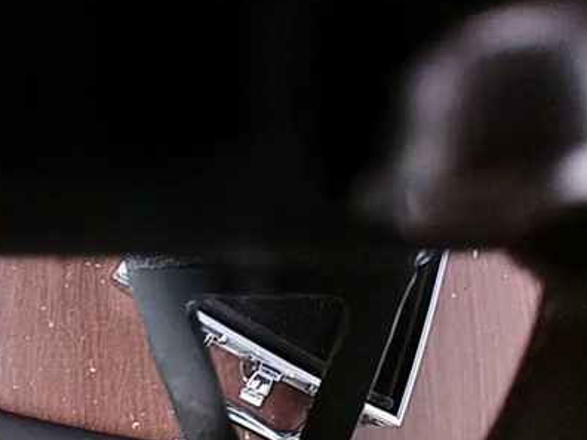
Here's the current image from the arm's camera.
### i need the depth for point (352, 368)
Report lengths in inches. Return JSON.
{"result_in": 4.2}

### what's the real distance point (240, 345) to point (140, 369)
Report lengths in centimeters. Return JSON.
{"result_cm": 6.1}

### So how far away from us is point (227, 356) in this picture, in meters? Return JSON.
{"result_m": 0.298}

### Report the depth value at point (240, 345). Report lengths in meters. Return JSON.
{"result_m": 0.275}

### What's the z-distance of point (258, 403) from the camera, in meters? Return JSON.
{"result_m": 0.279}

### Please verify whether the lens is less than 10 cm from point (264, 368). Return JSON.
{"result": false}

